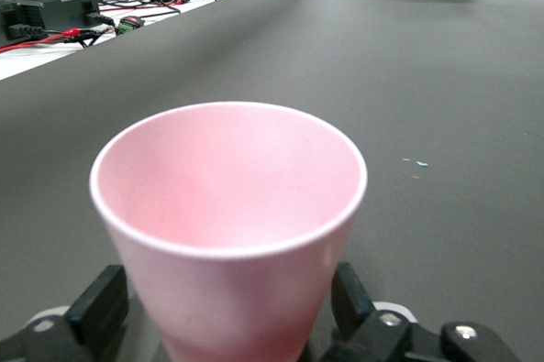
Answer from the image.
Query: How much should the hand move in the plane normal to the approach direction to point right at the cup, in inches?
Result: 0.0 inches right; 1.1 inches up.
